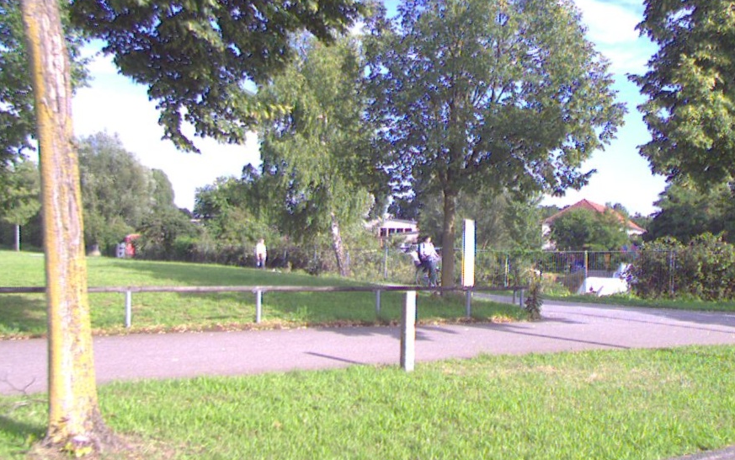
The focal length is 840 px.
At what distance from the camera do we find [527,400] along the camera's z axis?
816 centimetres

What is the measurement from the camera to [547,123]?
17.6m

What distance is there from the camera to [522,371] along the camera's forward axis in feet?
32.5

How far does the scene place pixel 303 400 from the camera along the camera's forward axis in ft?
25.2

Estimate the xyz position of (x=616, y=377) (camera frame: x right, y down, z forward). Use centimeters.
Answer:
(299, 171, 986)

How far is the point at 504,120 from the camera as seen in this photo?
1661cm

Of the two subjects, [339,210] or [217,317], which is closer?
[217,317]

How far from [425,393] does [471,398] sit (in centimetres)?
48

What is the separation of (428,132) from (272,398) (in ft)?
33.5

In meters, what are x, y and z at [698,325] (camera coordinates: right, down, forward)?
(6.71, 1.86, 16.68)

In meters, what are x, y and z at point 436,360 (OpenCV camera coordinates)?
(0.89, 1.60, 10.60)

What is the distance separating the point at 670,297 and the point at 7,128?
20.5 meters

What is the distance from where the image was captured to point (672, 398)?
8.43 m

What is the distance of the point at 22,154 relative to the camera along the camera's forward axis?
1325 centimetres

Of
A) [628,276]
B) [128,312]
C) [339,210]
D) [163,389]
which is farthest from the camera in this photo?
[339,210]

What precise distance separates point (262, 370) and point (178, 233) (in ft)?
191

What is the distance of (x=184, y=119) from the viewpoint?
8.38 m

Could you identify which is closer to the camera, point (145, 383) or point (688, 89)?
point (145, 383)

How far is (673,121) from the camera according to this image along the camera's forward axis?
33.5ft

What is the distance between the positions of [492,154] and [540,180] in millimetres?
1199

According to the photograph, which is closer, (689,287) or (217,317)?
(217,317)

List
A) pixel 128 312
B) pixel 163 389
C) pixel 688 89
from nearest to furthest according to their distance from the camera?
pixel 163 389 < pixel 688 89 < pixel 128 312

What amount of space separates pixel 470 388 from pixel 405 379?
720 mm
